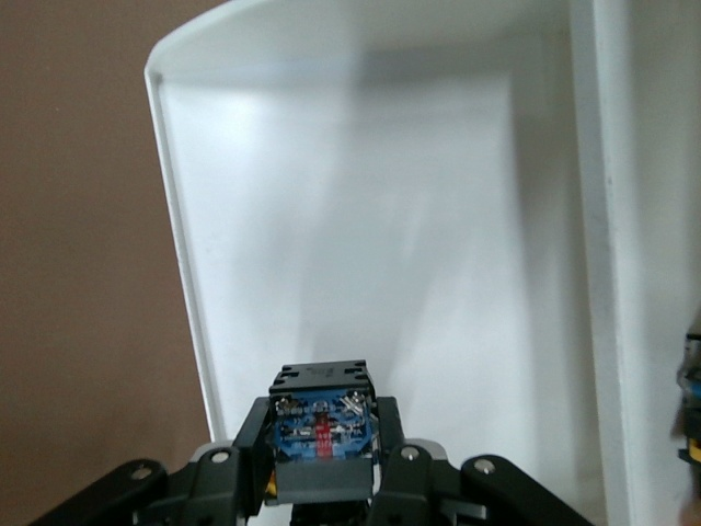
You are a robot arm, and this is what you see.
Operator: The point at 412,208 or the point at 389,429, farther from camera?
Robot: The point at 412,208
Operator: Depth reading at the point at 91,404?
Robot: 33.6 centimetres
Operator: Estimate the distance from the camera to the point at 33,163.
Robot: 31.5 centimetres
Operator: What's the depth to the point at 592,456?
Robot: 21.9 centimetres
